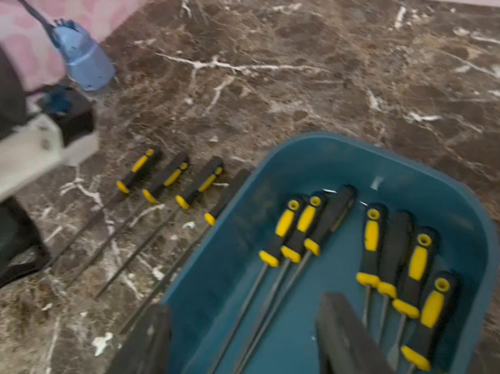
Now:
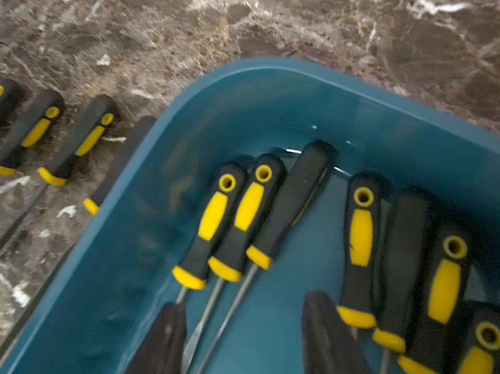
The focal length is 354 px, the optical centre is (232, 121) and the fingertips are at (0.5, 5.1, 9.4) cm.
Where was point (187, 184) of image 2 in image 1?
[270, 204]
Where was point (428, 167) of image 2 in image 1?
[411, 198]
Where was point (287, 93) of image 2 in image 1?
[333, 154]
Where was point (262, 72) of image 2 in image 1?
[319, 139]
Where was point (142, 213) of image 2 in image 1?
[240, 223]
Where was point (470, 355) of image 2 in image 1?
[431, 295]
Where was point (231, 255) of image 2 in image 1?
[295, 245]
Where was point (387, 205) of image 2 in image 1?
[386, 219]
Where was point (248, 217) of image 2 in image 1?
[306, 224]
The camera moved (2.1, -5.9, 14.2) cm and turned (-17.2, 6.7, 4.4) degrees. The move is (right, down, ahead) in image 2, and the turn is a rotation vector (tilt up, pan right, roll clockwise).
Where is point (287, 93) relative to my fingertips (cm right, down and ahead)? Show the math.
In image 1: (333, 154)
Lens distortion: small, but non-square pixels can throw off triangulation
Depth by eye: about 15.4 cm
Right of the camera = (x - centre x) * depth / focal length = (287 - 232) * 15.4 / 354 = 2.4 cm
Down from the camera = (y - centre y) * depth / focal length = (93 - 121) * 15.4 / 354 = -1.2 cm
Offset = (right, down, depth) - fingertips = (2.4, -1.2, 15.4) - (0.5, 5.1, 9.4) = (1.9, -6.3, 6.0) cm
Would closing now pinch that exact spot? no
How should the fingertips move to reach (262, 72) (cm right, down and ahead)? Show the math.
In image 1: (319, 139)
Lens distortion: small, but non-square pixels can throw off triangulation
Depth by eye: about 14.6 cm
Right of the camera = (x - centre x) * depth / focal length = (262 - 232) * 14.6 / 354 = 1.2 cm
Down from the camera = (y - centre y) * depth / focal length = (72 - 121) * 14.6 / 354 = -2.0 cm
Offset = (right, down, depth) - fingertips = (1.2, -2.0, 14.6) - (0.5, 5.1, 9.4) = (0.7, -7.1, 5.2) cm
Would closing now pinch that exact spot? no
